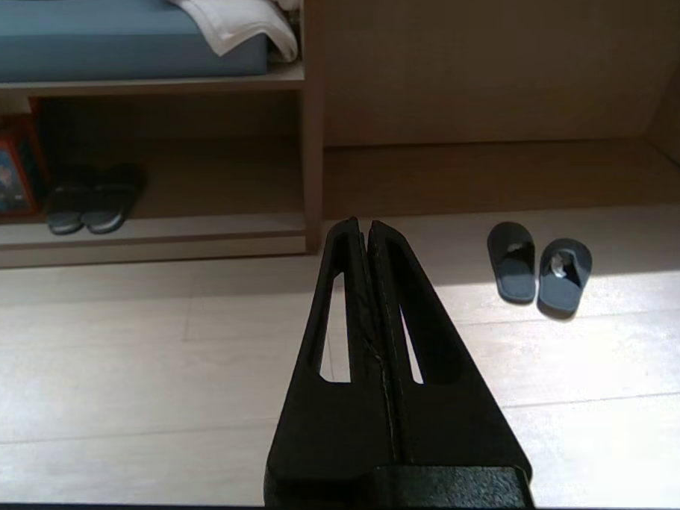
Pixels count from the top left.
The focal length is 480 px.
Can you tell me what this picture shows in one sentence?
A black gripper points over a pale floor toward a wooden built-in unit with blue bedding on it, with one pair of dark slippers in the lower compartment and another on the floor to the right.
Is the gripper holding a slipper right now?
No, the gripper's fingers are closed with no slipper between them.
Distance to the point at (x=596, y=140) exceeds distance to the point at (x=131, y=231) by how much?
0.54 m
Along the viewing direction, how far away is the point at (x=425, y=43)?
1.40 m
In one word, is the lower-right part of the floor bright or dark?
Bright
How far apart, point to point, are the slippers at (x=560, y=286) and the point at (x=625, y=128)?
0.88 m
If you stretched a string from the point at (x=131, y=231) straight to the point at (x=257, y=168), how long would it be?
0.38 m
